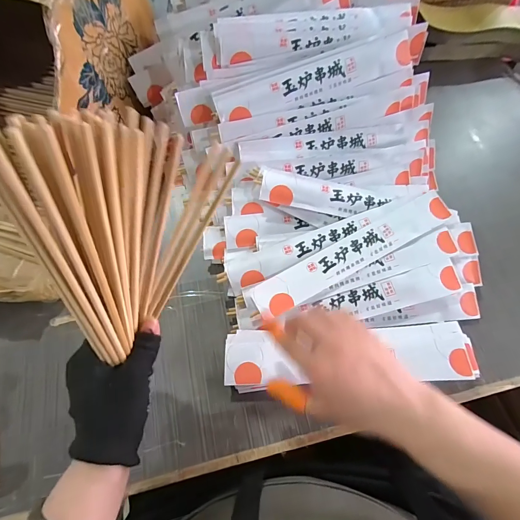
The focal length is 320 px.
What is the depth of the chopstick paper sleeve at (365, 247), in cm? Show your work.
Opposite edges: (255, 307), (445, 203)
Real size: about 27.6 cm
Apparent size = sqrt((445 - 255)^2 + (307 - 203)^2) = 217 px
Depth = focal length * real size / apparent size = 320 * 27.6 / 217 = 40.7 cm
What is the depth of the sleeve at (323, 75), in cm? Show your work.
Opposite edges: (216, 111), (408, 49)
Real size: about 27.5 cm
Apparent size = sqrt((408 - 216)^2 + (111 - 49)^2) = 202 px
Depth = focal length * real size / apparent size = 320 * 27.5 / 202 = 43.6 cm
